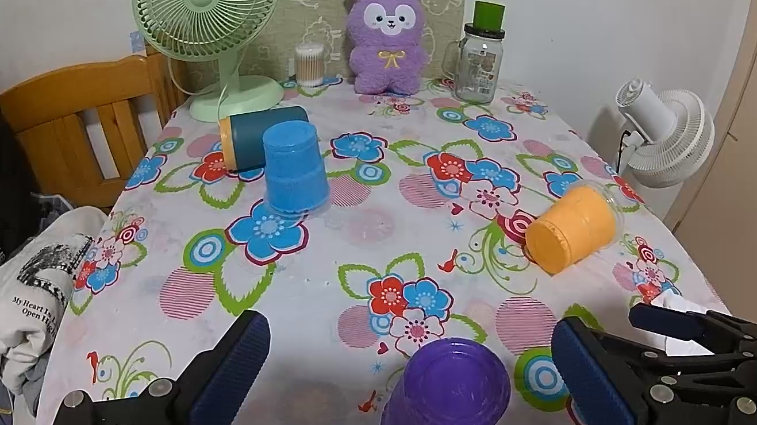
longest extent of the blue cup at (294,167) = 9.3 cm
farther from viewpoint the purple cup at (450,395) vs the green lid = the green lid
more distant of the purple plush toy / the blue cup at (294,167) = the purple plush toy
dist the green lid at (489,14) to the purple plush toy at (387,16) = 17.7 cm
